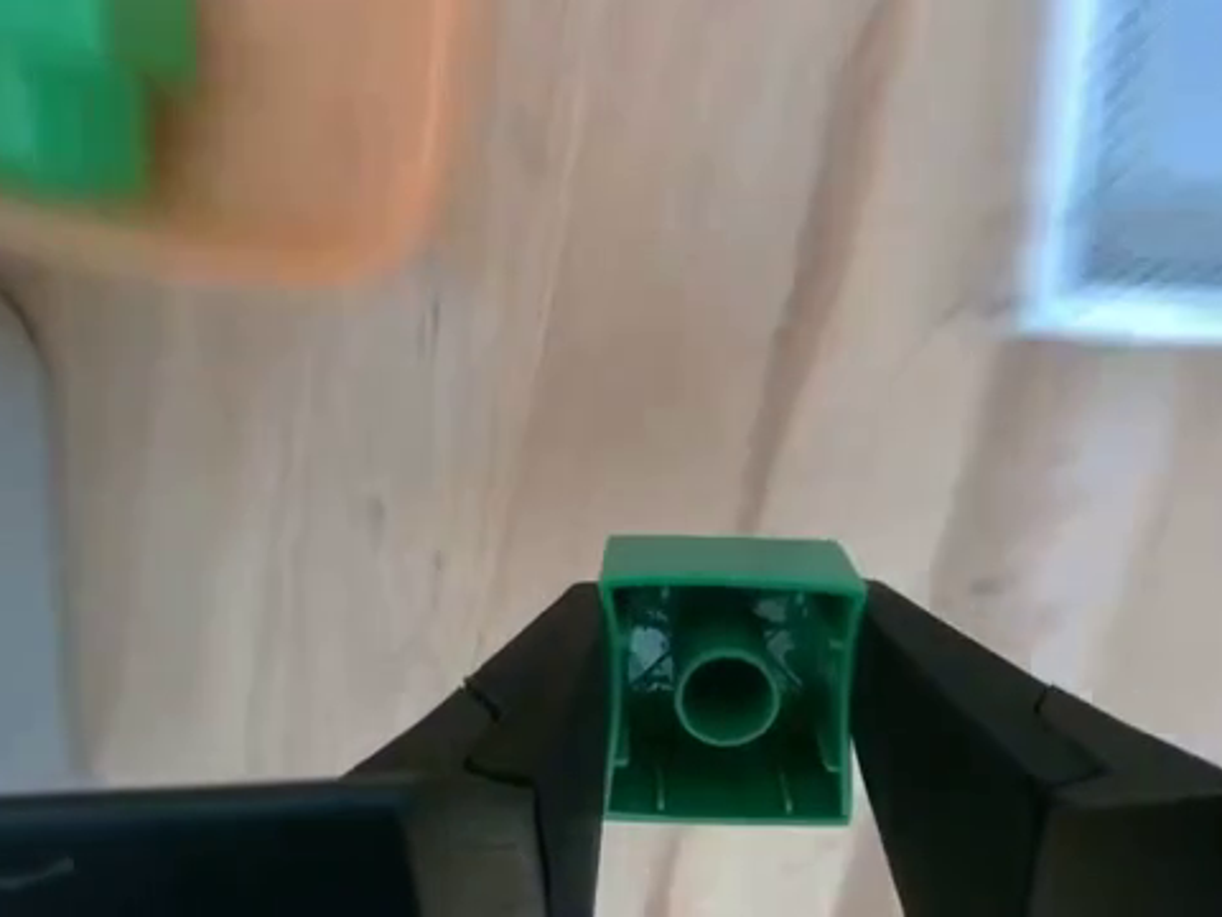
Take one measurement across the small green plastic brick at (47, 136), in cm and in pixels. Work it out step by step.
Actual span ≈ 2.0 cm
Endpoints: (47, 64), (47, 194)
Apparent span = 194 − 64 = 130 px
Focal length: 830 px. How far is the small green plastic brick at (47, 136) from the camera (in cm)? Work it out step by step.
Distance from the camera = focal length × actual span / apparent span = 830 × 2.0 / 130 = 12.8 cm
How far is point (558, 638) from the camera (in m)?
0.087
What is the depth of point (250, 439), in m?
0.160
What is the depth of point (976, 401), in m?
0.173
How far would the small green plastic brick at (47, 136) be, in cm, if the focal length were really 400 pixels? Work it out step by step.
Distance from the camera = focal length × actual span / apparent span = 400 × 2.0 / 130 = 6.2 cm
